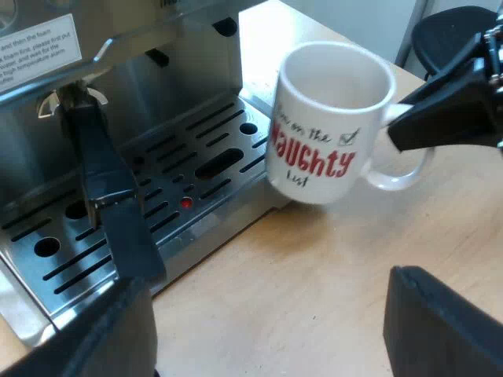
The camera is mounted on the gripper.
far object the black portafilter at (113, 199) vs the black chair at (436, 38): black chair
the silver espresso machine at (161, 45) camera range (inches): 16.1
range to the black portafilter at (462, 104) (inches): 11.4
